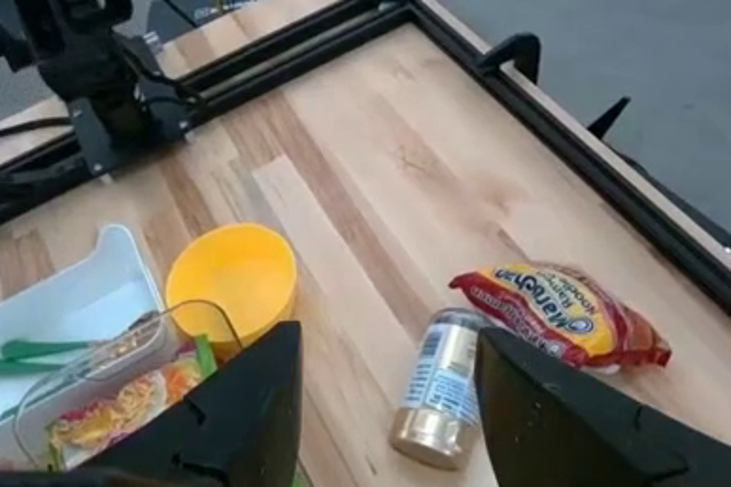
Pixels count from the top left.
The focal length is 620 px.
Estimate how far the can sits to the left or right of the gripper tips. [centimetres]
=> That's 6 centimeters to the right.
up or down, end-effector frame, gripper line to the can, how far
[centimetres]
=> That's 21 centimeters down, gripper frame.
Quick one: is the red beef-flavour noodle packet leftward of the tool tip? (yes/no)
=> no
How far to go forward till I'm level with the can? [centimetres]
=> 26 centimeters ahead.
